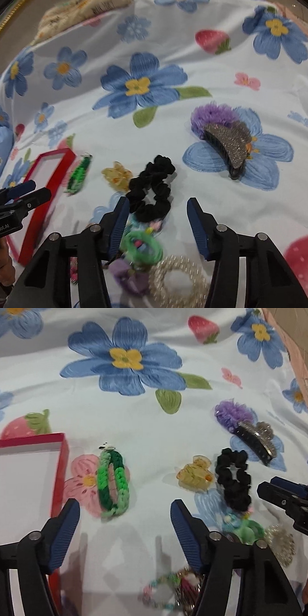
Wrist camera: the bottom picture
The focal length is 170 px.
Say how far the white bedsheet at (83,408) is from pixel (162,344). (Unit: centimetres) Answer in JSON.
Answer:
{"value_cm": 30.7}
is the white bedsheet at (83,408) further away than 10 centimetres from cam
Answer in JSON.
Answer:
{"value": true}
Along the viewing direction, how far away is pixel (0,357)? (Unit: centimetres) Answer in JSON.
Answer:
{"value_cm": 20.7}
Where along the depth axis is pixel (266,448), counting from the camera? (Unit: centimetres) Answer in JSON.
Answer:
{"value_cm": 25.3}
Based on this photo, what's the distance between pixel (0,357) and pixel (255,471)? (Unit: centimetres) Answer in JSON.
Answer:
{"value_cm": 55.1}
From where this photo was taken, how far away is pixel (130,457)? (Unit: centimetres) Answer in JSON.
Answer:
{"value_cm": 21.4}
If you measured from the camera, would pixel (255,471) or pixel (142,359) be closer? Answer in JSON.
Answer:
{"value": "pixel (255,471)"}
